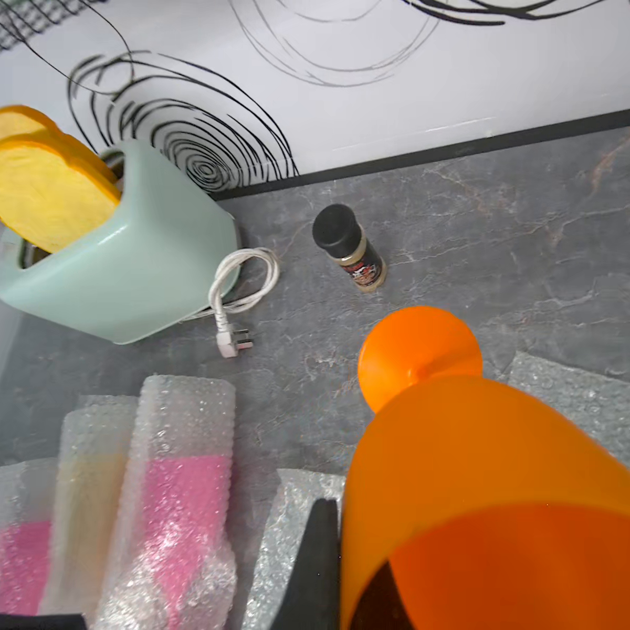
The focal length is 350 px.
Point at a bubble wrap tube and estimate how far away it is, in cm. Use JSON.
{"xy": [172, 569], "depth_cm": 31.0}
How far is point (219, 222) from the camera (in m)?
0.438
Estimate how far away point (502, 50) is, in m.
0.330
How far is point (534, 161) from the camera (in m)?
0.363
